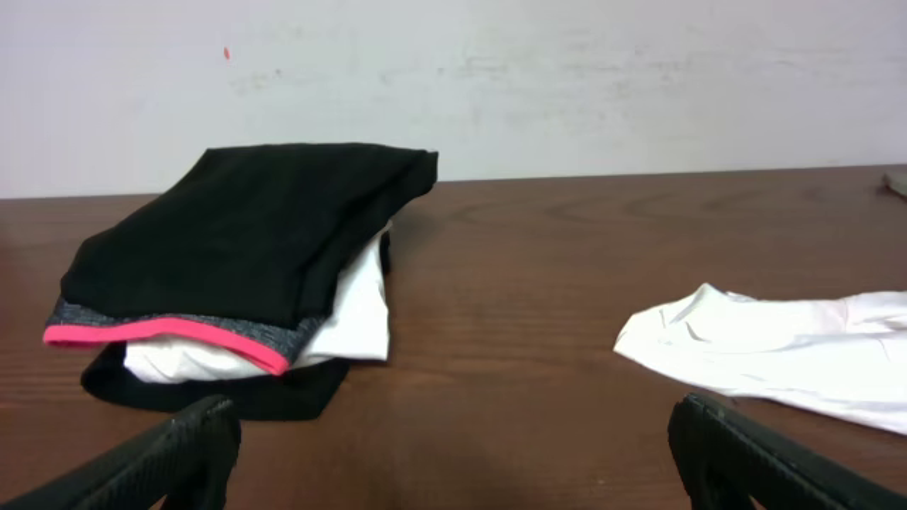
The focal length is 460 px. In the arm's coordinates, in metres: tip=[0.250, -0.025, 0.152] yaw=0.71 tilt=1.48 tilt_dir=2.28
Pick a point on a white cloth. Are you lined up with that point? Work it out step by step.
White cloth: pixel (811, 354)
Going straight down, the gripper lands: below the image
Gap right in the image ≈ 0.246 m
Gap up in the image ≈ 0.170 m
Image right, in the arm's axes = (cos(yaw), sin(yaw)) = (cos(0.71), sin(0.71)) = (0.758, 0.652)
Image up, in the arm's axes = (-sin(yaw), cos(yaw)) = (-0.652, 0.758)
Move = gap right × image right + gap up × image up = 0.246 × (0.758, 0.652) + 0.170 × (-0.652, 0.758) = (0.076, 0.289) m
New position = tip + move = (0.250, -0.025) + (0.076, 0.289) = (0.326, 0.264) m
Distance to move = √(0.076² + 0.289²) = 0.299 m
Lined up (within 0.02 m)? 0.299 ≥ 0.02, so no
